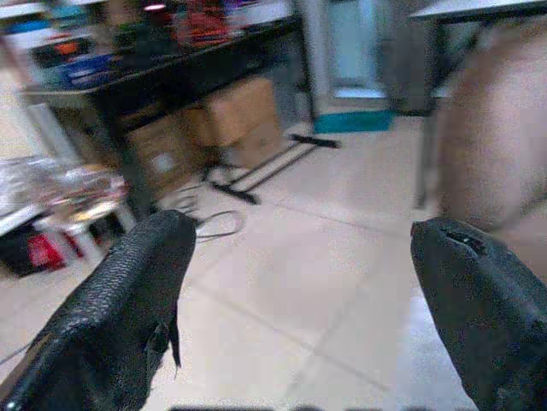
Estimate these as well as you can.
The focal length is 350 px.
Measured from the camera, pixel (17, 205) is 143.9 centimetres away.
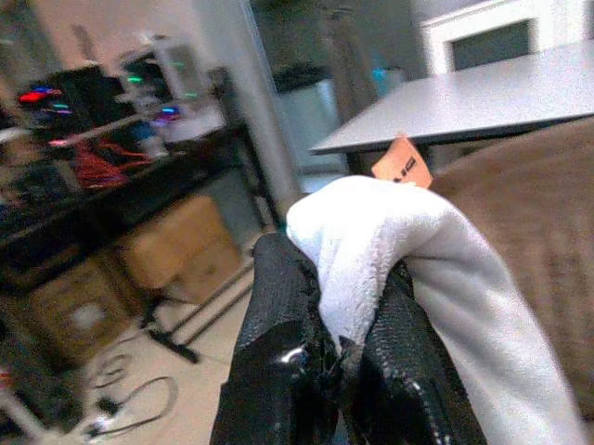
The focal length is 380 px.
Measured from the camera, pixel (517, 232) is 46.4 centimetres away.
